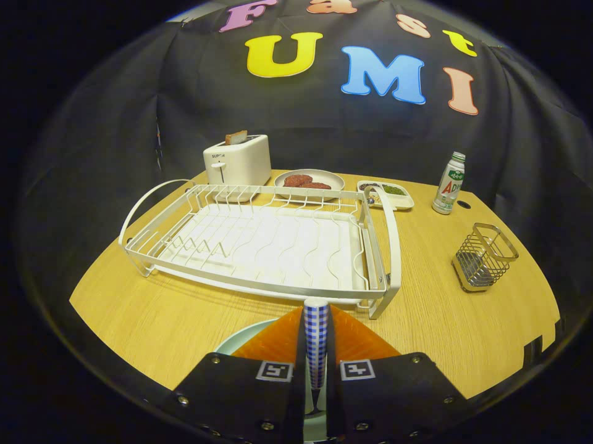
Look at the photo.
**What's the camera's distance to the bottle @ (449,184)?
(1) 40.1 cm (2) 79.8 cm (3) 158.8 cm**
1

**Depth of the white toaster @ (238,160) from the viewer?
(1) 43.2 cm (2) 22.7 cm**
1

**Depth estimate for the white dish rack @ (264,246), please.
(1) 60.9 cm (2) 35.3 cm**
2

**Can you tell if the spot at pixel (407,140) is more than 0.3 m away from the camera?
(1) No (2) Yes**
2

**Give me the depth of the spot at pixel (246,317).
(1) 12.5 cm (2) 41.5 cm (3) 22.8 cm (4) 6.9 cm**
3

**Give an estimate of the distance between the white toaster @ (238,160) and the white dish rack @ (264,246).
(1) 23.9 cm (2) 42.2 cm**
1

